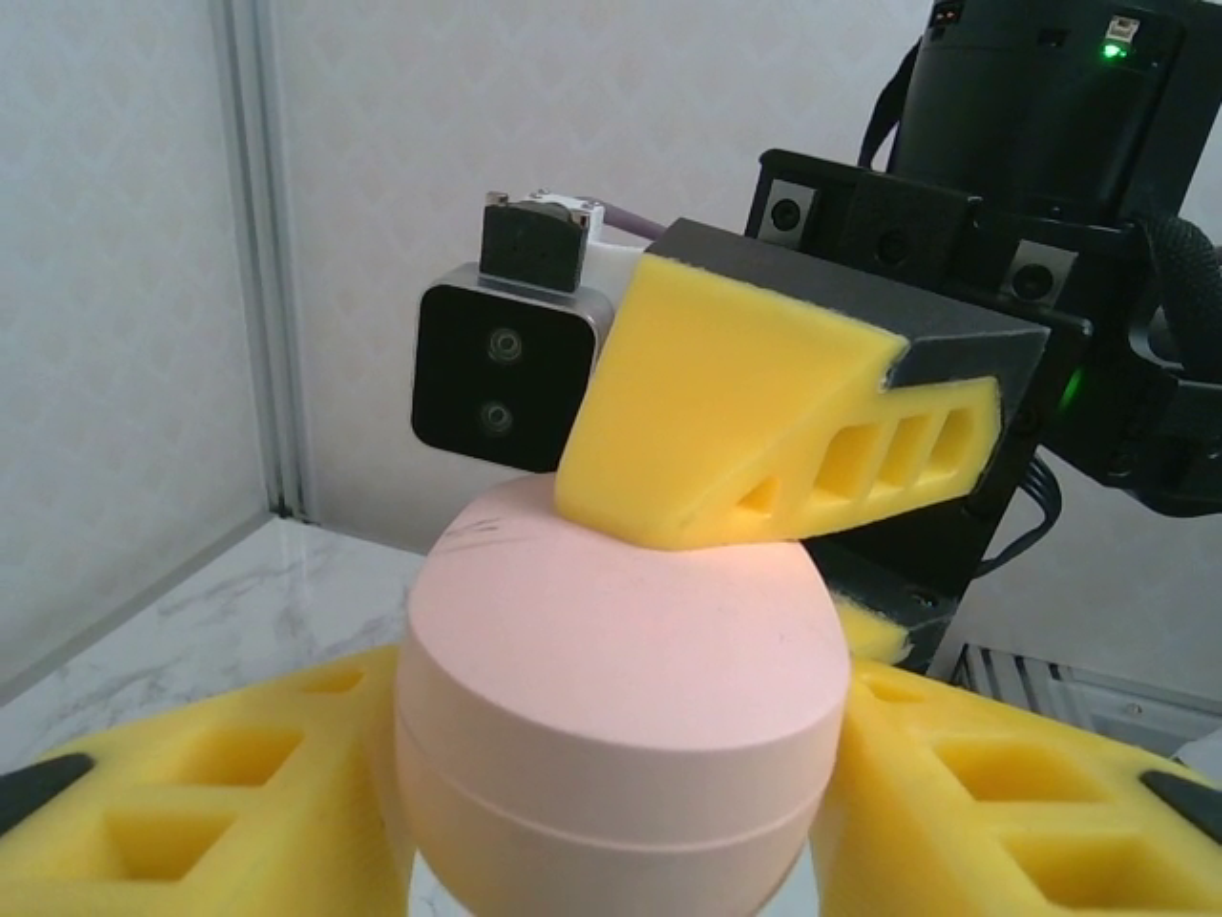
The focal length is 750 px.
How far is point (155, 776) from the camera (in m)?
0.061
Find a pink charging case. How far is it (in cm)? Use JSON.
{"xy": [617, 711], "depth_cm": 5.5}
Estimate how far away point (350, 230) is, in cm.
71.0
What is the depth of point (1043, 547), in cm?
64.5
